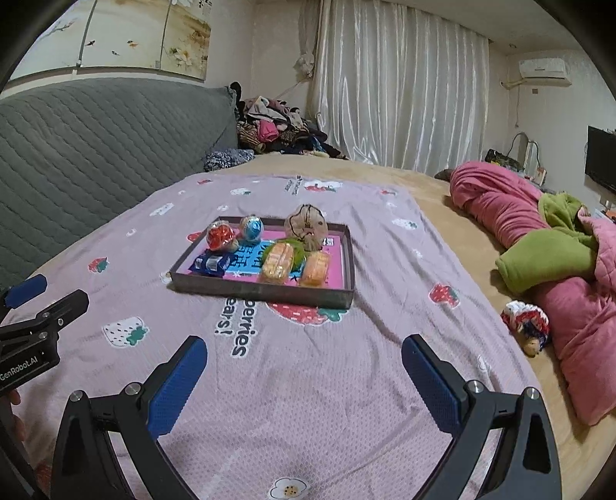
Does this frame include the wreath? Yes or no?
No.

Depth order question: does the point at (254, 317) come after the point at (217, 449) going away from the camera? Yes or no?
Yes.

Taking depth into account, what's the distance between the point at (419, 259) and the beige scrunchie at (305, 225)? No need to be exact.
10 inches.

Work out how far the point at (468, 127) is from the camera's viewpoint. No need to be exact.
80 inches.

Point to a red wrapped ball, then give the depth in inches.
(220, 235), 15 inches

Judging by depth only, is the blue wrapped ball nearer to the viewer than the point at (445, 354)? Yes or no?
No.

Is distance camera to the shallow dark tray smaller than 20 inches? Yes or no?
Yes.

